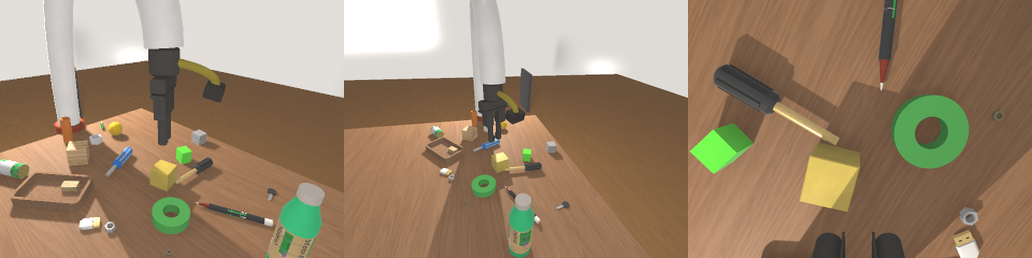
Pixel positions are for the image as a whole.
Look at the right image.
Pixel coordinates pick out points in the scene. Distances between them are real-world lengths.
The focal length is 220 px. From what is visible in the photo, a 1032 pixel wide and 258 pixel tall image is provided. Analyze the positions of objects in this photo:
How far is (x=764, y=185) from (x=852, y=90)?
141 mm

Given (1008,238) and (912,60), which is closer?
(912,60)

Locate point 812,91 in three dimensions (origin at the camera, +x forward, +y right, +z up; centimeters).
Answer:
(21.8, -4.7, 3.7)

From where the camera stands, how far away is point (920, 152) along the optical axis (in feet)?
0.697

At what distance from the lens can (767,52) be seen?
21.0 centimetres

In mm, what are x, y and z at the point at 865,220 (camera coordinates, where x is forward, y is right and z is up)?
(248, 6, -104)

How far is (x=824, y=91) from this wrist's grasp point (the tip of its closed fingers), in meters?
0.150

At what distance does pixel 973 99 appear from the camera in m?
0.222

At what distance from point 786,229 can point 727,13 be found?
230 mm

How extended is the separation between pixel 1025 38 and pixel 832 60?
0.188m

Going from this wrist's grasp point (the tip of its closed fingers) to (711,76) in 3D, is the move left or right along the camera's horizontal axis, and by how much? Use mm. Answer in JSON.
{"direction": "left", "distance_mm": 145}

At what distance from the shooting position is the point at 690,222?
0.245 m

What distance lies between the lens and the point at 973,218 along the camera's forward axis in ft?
0.795

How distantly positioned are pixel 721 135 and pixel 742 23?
0.106 meters

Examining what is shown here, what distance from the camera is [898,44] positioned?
21.1 cm

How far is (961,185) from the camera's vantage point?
9.47 inches

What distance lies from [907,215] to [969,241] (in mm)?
76

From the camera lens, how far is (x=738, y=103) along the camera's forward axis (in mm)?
220

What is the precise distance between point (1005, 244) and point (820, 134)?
250 millimetres

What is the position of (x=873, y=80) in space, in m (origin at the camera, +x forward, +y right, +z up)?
(0.217, 0.014, 0.048)

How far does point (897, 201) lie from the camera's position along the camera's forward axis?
0.799 ft

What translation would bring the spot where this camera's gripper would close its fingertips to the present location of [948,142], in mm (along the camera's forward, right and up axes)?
(101, 86, 46)

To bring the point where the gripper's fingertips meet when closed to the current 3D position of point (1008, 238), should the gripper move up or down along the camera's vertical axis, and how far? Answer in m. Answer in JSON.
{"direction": "down", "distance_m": 0.068}

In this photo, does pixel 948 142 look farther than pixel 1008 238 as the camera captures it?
No
